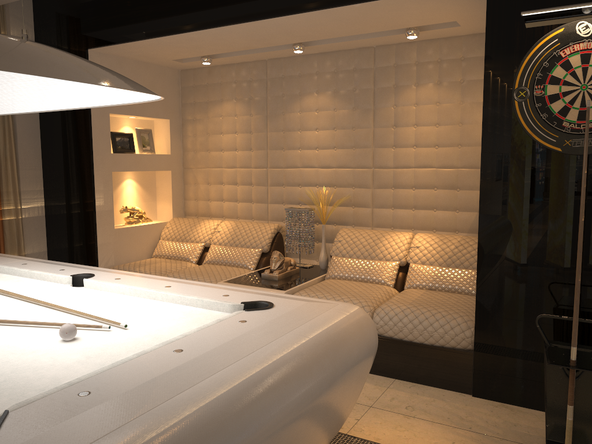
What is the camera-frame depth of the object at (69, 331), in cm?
173.0
